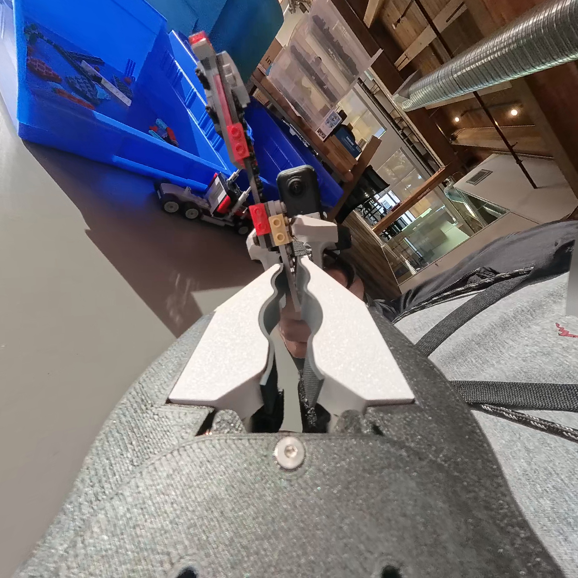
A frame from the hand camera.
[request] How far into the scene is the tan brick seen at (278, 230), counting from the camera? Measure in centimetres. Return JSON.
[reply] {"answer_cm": 13.0}
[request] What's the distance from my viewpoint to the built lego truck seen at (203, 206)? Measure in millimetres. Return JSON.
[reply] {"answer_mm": 299}
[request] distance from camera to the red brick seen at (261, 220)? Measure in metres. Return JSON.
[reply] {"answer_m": 0.128}
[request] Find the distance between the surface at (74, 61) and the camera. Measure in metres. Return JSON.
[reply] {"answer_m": 0.314}
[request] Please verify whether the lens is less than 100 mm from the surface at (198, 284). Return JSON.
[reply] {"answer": false}
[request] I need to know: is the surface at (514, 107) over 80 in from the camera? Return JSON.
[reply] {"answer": true}
